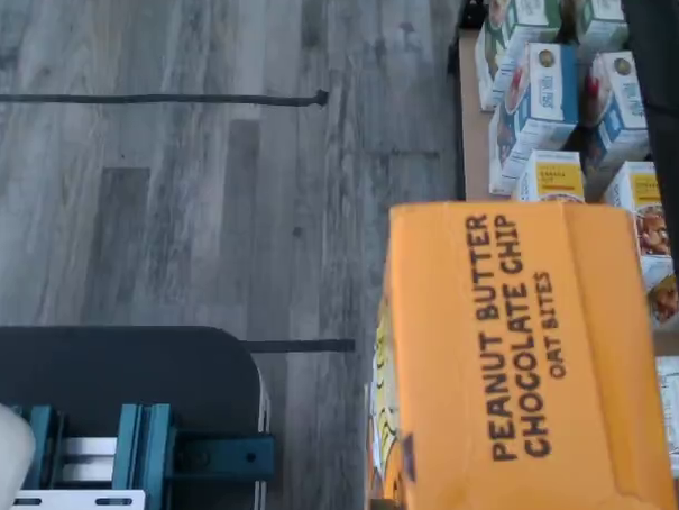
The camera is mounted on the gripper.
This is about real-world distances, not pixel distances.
1. How far is it from the spot at pixel column 189, row 298 over to the spot at pixel column 276, row 257? Reply in plain English.
About 15.4 cm apart.
2. Is the spot at pixel column 541, row 64 or the spot at pixel column 72, row 263 the nearer one? Reply in plain English.
Closer: the spot at pixel column 541, row 64
3. How far into the scene is the spot at pixel column 276, row 257, counting from the camera? Reply in plain English.
It's 110.8 cm away.
4. Need the closer of the spot at pixel column 456, row 191 and the spot at pixel column 179, row 422 to the camera. Reply in plain English.
The nearer one is the spot at pixel column 179, row 422.
5. Depth to the spot at pixel column 189, row 298, please. Reply in plain English.
The camera is 108.2 cm from the spot at pixel column 189, row 298.
6. depth of the spot at pixel column 122, row 229
Reply in plain English.
The depth is 113.7 cm.
